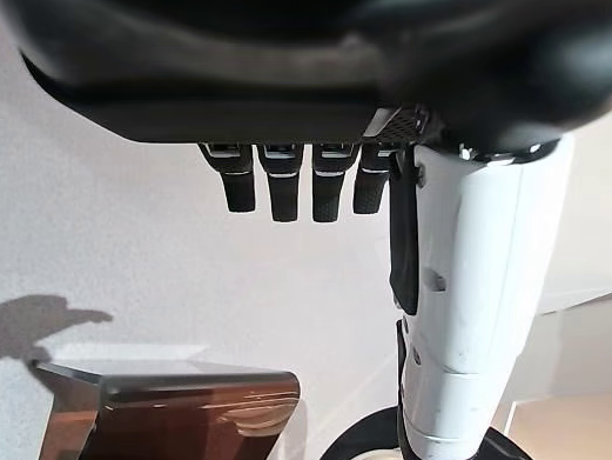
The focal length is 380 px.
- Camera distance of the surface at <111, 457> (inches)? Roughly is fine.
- Looks like 14 inches.
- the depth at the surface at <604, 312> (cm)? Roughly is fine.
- The surface at <604, 312> sits about 140 centimetres away.
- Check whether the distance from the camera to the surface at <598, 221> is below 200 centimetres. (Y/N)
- Y
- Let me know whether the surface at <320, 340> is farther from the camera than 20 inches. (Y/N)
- Y
